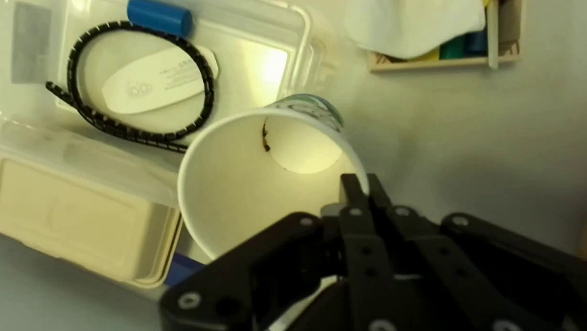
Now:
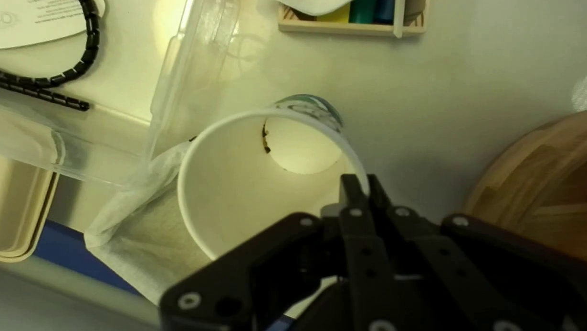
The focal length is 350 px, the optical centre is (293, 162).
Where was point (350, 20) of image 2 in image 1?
[440, 57]
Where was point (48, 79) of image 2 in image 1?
[174, 133]
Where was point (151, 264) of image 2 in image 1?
hidden
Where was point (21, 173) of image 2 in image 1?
[159, 213]
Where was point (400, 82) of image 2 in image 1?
[495, 109]
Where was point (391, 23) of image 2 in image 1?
[484, 55]
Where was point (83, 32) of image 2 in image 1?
[202, 93]
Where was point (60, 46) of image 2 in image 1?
[184, 106]
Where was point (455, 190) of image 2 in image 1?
[570, 217]
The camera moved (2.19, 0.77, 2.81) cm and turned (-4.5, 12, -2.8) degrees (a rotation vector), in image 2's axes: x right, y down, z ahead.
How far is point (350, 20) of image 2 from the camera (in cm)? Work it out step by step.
In image 1: (440, 57)
Lens distortion: small
Without the rotation = (440, 57) rotated by (4.5, -12, 2.8) degrees = (367, 39)
Parallax in y = 39 - 20 = 19 px
Pixels from centre = 39 - 162 = -123 px
Depth = (focal length * move down - pixels from centre * move ahead) / parallax = (350 * 0.77 - (-123) * 2.81) / 19 = (269.5 - (-345.63)) / 19 = 615.13 / 19 = 32.4 cm
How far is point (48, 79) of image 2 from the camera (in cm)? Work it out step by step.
In image 1: (174, 133)
Lens distortion: small
Without the rotation = (174, 133) rotated by (4.5, -12, 2.8) degrees = (85, 92)
Parallax in x = 85 - 48 = 37 px
Pixels from centre = 85 - 293 = -208 px
Depth = (focal length * move right - pixels from centre * move ahead) / parallax = (350 * 2.19 - (-208) * 2.81) / 37 = (766.5 - (-584.48)) / 37 = 1350.98 / 37 = 36.5 cm
